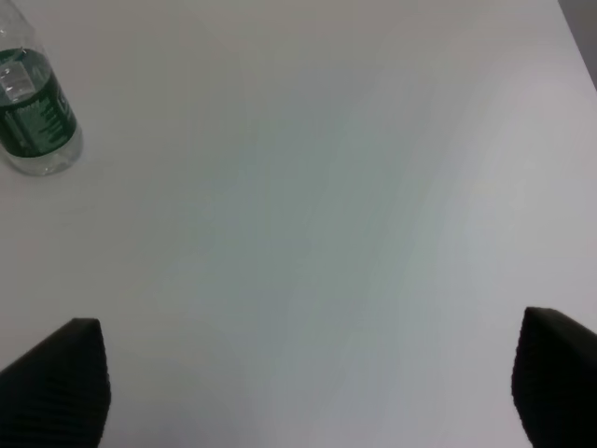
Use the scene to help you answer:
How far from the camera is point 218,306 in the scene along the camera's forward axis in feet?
1.17

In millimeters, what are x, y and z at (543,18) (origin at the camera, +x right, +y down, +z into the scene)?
(238, -202, 548)

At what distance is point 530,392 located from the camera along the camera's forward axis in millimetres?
115

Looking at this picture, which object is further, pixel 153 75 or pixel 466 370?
pixel 153 75

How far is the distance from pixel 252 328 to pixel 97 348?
237mm

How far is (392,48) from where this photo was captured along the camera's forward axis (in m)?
0.51

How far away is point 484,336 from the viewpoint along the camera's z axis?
0.35 metres

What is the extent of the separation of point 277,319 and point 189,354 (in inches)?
2.25

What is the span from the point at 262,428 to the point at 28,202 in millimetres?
227

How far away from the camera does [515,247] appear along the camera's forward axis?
1.289 ft

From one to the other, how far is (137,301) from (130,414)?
0.231 feet

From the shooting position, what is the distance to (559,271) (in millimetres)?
383

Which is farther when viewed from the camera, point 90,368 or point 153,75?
point 153,75

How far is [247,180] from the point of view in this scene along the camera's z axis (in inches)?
16.31

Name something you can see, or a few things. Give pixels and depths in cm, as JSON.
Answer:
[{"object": "bottle", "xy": [34, 117], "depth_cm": 34.9}]

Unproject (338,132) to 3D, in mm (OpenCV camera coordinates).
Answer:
(33, -76, 447)

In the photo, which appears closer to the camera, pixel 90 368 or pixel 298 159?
pixel 90 368

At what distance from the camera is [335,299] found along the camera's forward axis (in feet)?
1.20
